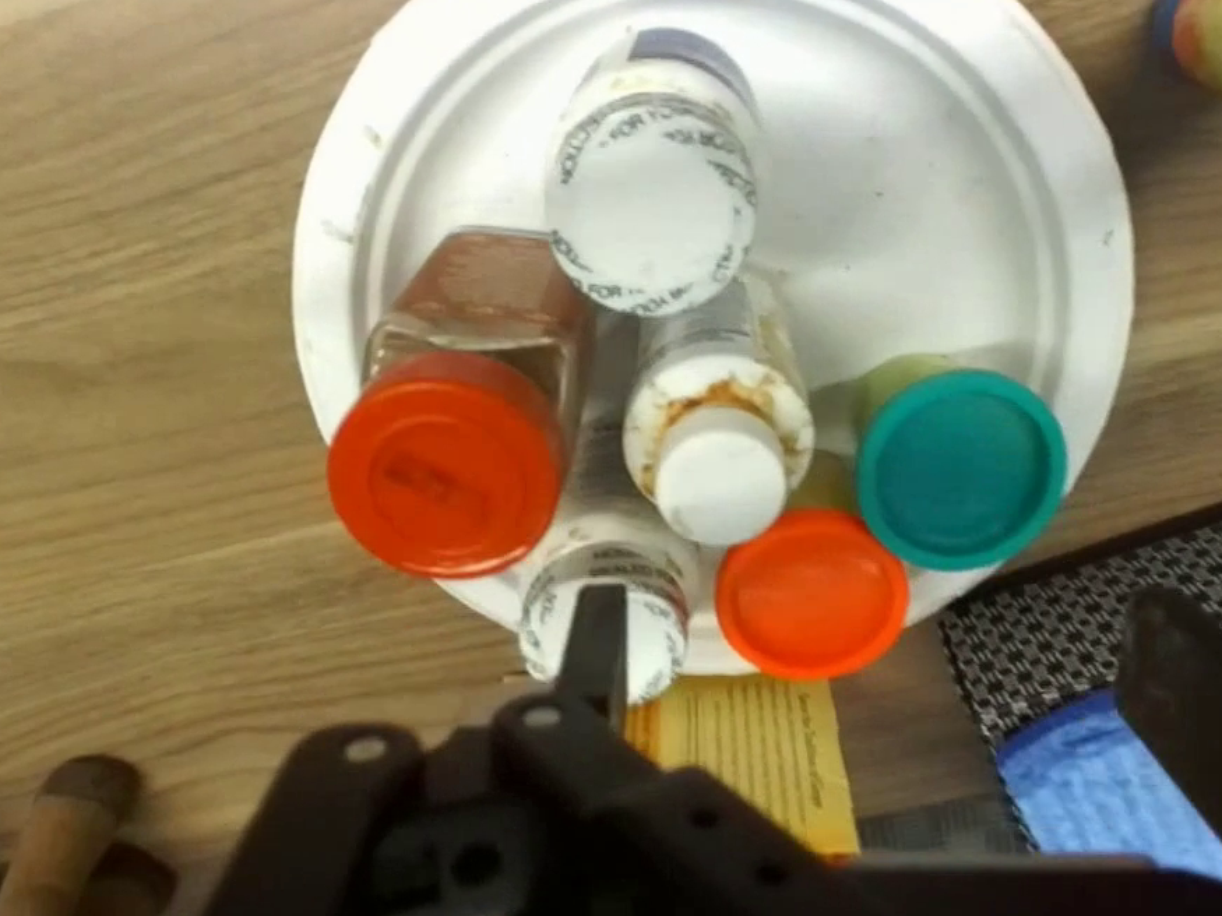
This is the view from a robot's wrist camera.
In this picture, the small-capped white bottle is positioned, with respect to the white plate seen at (947, 164), to the left.
To sit at the horizontal centre of the frame, the teal-lidded cup should move left.
Looking at the image, the white plate seen at (947, 164) is positioned relative to the small-capped white bottle in this vertical direction: up.
